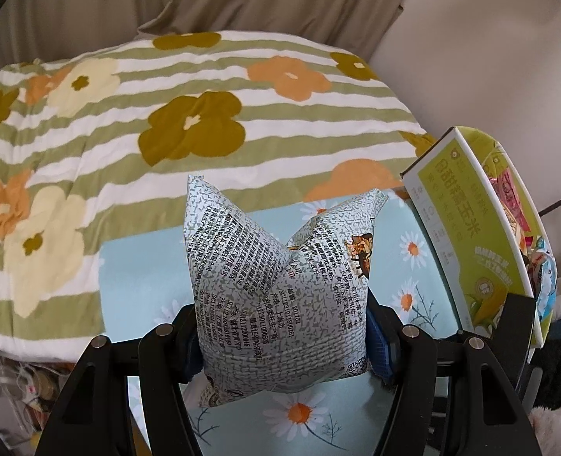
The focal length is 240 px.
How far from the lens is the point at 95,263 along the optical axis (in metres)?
0.344

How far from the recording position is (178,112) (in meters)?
0.568

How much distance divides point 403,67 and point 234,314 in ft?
4.776

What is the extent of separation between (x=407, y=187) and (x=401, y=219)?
0.189 ft

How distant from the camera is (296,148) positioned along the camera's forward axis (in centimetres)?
61.6

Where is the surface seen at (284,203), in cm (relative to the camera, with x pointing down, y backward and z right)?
(-5.1, -50.7, 0.7)

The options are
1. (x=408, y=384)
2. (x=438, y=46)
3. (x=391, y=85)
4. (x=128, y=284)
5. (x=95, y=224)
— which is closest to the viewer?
(x=408, y=384)

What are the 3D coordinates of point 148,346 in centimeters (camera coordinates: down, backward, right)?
(4.1, -6.6, -4.6)

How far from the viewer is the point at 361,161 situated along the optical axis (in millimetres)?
636

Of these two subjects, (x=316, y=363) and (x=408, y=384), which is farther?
(x=316, y=363)

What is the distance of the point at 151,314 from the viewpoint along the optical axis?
0.652 feet

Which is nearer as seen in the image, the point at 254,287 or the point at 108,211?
the point at 254,287

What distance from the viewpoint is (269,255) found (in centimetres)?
9.0

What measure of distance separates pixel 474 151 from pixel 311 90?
60.8 centimetres

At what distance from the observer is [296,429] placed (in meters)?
0.182

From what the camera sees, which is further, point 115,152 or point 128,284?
point 115,152

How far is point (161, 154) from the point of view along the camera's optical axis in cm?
49.7

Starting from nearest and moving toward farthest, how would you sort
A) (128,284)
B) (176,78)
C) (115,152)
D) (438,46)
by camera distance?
(128,284)
(115,152)
(176,78)
(438,46)

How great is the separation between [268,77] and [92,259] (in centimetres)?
77.5

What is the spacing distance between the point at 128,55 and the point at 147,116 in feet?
1.389

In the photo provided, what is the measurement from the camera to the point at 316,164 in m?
0.598

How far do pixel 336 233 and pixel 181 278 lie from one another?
183 millimetres

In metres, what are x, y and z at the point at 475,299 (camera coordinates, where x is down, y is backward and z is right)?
(0.104, -0.247, 0.277)
